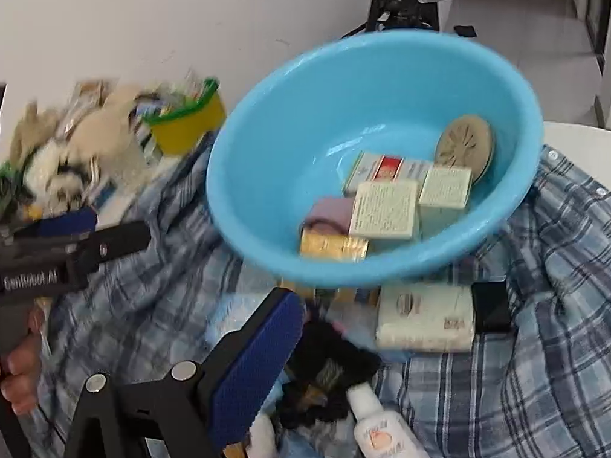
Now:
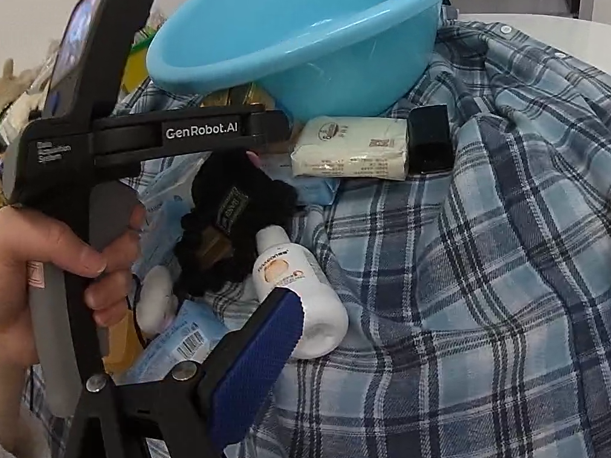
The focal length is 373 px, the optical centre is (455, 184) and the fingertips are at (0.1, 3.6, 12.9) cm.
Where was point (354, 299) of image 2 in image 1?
[436, 451]
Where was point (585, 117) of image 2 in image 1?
out of view
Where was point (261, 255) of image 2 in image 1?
[363, 421]
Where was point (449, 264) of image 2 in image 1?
[506, 427]
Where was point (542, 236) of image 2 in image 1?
[574, 404]
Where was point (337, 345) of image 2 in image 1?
out of view
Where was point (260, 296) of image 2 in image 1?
[366, 455]
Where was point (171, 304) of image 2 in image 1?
[272, 438]
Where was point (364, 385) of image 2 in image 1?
out of view
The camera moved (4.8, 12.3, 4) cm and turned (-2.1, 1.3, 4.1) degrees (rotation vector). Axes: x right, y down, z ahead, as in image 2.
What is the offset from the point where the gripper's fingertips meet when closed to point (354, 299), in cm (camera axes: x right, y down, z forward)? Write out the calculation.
In image 1: (436, 451)
Lens distortion: too large to triangulate
Depth by eye ≈ 18.1 cm
Right of the camera ≈ -5.2 cm
Down from the camera ≈ 6.0 cm
Offset = (right, down, depth) - fingertips = (-5.2, 6.0, 18.1) - (0.1, 3.6, 12.9) = (-5.3, 2.4, 5.2) cm
Between the fingers? no
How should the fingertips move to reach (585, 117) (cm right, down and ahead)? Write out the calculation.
In image 1: out of view, so can't triangulate
Depth by eye ≈ 26.3 cm
Right of the camera ≈ 9.7 cm
Down from the camera ≈ -5.0 cm
Offset = (right, down, depth) - fingertips = (9.7, -5.0, 26.3) - (0.1, 3.6, 12.9) = (9.6, -8.6, 13.4) cm
Between the fingers? no
